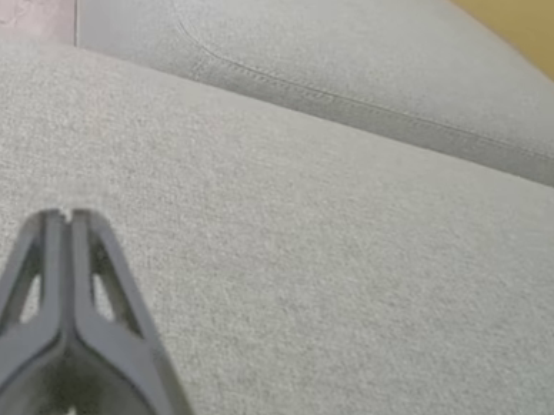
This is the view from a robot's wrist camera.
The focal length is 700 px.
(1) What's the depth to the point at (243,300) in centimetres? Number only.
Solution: 26.2
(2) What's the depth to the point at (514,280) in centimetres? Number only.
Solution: 36.5
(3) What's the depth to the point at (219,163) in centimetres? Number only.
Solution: 34.1
